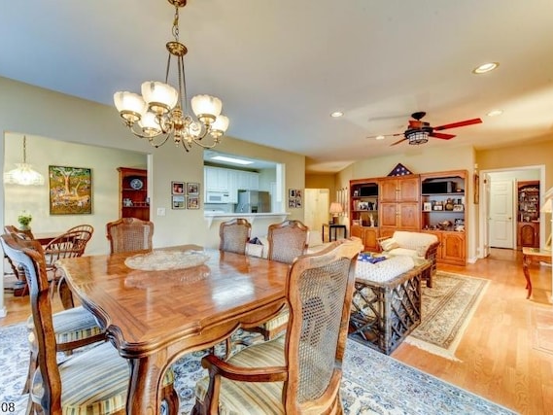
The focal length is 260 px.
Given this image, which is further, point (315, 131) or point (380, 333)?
point (315, 131)

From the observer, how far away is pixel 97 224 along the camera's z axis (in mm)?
5205

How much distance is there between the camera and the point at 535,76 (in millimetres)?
2611

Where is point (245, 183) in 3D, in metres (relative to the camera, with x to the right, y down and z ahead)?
(-0.92, -0.72, 7.64)

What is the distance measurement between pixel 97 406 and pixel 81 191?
524 centimetres

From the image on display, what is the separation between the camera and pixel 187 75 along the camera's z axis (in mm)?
2575

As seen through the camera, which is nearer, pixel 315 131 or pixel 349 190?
pixel 315 131

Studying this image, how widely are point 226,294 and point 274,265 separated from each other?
0.67m

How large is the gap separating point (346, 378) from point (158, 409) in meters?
1.40

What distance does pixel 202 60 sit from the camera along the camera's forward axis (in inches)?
91.6

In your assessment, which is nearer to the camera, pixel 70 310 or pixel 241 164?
pixel 70 310

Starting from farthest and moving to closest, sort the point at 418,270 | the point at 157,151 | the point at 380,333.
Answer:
the point at 157,151
the point at 418,270
the point at 380,333

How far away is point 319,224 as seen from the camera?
31.9 feet

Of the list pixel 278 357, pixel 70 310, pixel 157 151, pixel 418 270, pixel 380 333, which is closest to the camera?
pixel 278 357

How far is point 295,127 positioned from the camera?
4276mm

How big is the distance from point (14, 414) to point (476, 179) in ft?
25.1

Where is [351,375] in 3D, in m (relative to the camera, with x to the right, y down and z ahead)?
(0.54, 1.21, 1.87)

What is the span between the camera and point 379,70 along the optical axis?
2.51 m

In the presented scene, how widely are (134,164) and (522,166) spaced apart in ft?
27.3

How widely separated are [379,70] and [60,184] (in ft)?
18.5

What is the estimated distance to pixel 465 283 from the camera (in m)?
4.08

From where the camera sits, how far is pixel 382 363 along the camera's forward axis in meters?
2.03

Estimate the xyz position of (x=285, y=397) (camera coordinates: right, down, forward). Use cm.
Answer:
(3, 63, 86)
